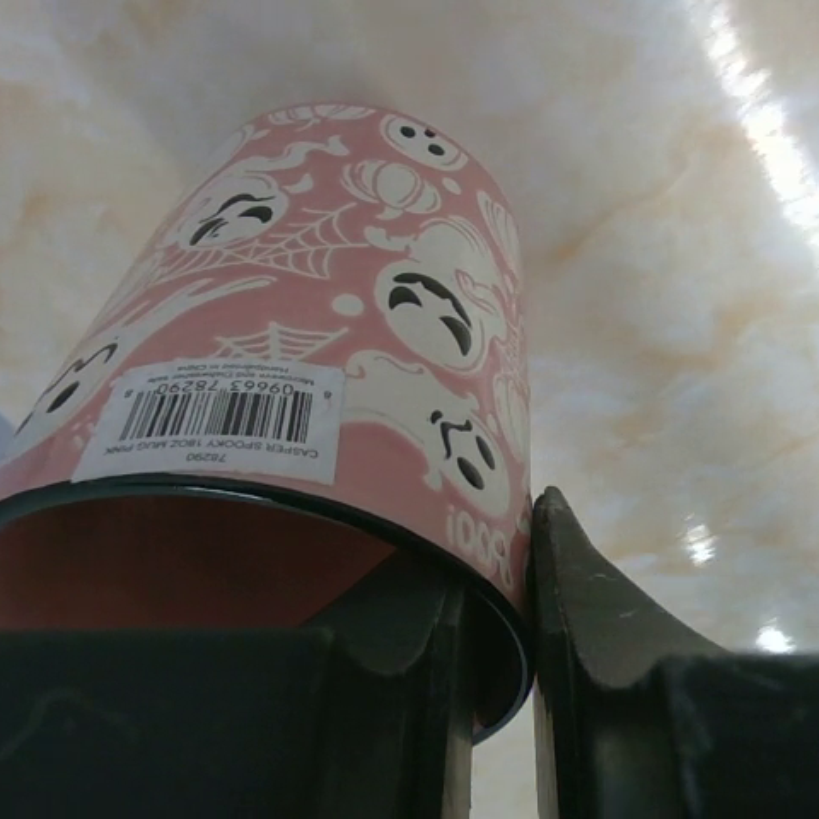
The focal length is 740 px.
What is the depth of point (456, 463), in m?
0.101
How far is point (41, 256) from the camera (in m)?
0.262
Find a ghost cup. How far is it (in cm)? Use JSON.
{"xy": [275, 427], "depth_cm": 8.9}
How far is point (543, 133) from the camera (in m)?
0.214
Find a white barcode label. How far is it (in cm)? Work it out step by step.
Location: (210, 413)
Endpoints: (100, 419), (339, 422)
Size in the image = √((339 - 100)² + (422 - 419)²) = 239 px
Real size ≈ 2.9 cm
Distance from the camera = focal length · real size / size in the image = 740 · 2.9 / 239 = 9.0 cm
